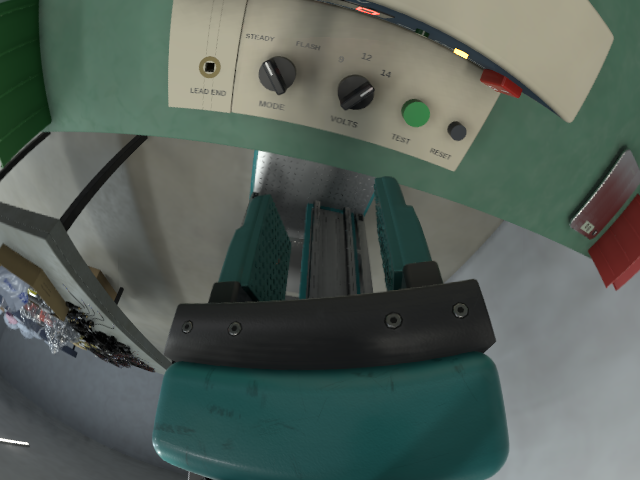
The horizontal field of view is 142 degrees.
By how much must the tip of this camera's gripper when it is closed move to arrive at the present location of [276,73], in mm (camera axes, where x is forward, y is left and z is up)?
(42, 39, 119)

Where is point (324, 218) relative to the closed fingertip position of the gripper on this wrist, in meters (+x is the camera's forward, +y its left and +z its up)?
(0.984, -0.015, 0.080)

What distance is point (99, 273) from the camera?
77.82 inches

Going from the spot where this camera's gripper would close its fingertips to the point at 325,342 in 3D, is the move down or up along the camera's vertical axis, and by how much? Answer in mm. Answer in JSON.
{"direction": "down", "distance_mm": 38}

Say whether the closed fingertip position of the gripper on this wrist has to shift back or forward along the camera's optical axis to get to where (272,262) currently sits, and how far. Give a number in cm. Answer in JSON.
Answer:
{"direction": "back", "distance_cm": 1.7}

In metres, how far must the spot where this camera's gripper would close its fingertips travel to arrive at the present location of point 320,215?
0.999

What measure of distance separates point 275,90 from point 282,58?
0.097 ft

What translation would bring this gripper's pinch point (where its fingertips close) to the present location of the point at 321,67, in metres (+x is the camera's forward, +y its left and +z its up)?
(0.057, 0.003, 0.136)

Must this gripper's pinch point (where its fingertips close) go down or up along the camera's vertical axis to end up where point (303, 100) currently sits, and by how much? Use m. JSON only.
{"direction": "up", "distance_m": 0.114}

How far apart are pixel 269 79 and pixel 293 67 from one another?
23 mm

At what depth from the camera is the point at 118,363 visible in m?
1.593

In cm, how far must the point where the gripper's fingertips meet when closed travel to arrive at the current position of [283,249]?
2.9

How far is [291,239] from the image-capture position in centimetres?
99.5

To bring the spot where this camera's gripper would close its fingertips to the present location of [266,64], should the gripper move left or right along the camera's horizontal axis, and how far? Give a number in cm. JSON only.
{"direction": "left", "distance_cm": 4.6}

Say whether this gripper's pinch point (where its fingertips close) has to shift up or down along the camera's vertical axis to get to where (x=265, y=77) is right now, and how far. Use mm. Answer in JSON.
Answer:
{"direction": "up", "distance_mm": 126}

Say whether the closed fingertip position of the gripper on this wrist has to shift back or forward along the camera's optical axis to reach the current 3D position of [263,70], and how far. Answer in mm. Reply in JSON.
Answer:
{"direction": "forward", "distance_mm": 51}

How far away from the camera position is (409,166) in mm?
318

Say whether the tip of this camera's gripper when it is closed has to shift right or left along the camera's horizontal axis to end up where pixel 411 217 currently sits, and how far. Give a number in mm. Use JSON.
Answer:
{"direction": "right", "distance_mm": 30}

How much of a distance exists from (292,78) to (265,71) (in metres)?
0.024

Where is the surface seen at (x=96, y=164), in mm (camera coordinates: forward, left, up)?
(1106, 1360, 460)
